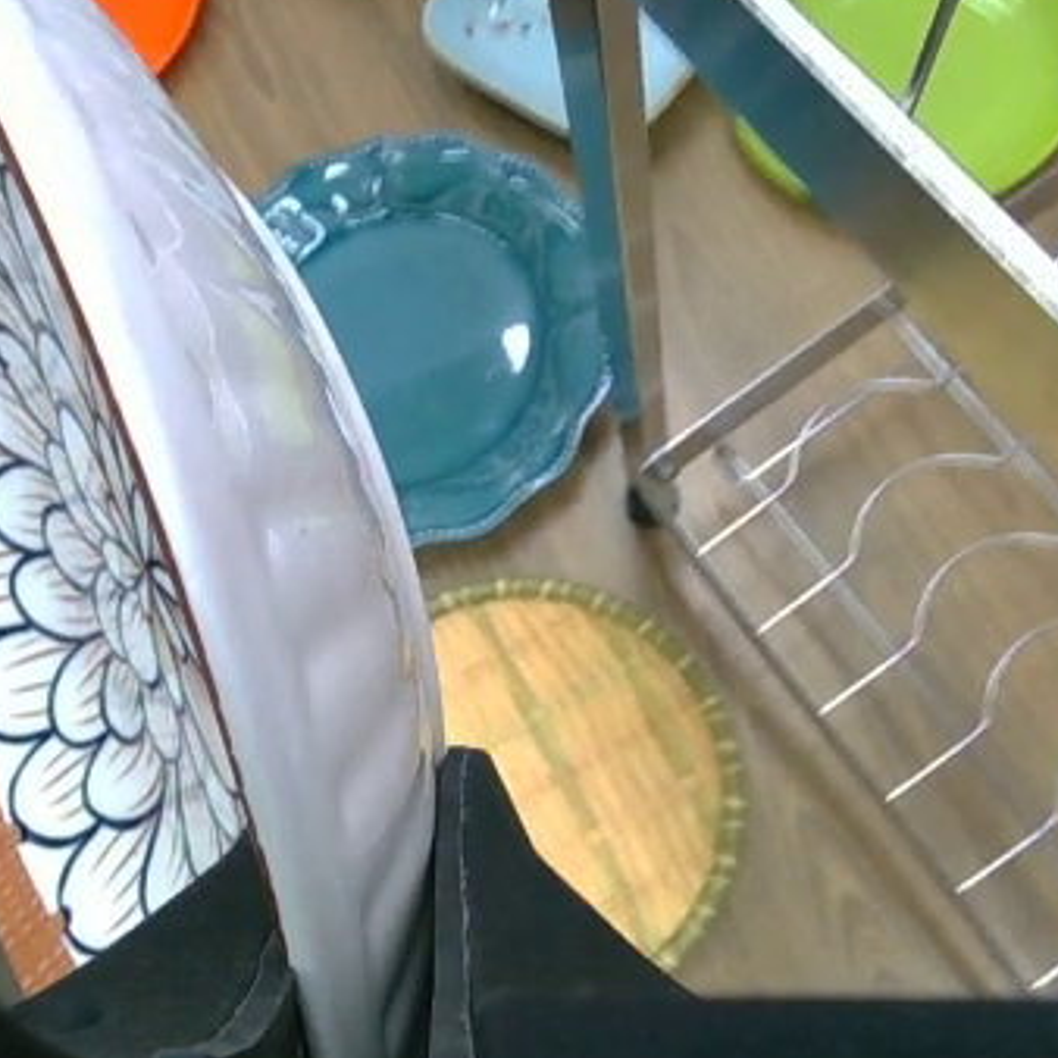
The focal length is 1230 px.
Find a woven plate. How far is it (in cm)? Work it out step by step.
Position in the image: (599, 715)
Endpoints: (485, 586), (722, 889)
Size in the image = sqrt((722 - 485)^2 + (889 - 586)^2) = 385 px
True size: about 15.4 cm
Depth = focal length * true size / size in the image = 1230 * 15.4 / 385 = 49.2 cm
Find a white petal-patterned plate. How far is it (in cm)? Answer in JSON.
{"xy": [29, 543], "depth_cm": 23.5}
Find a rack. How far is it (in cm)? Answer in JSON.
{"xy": [1056, 524], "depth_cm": 49.0}
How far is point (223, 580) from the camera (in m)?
0.08
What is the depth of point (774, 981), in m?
0.47
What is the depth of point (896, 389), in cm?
51.8
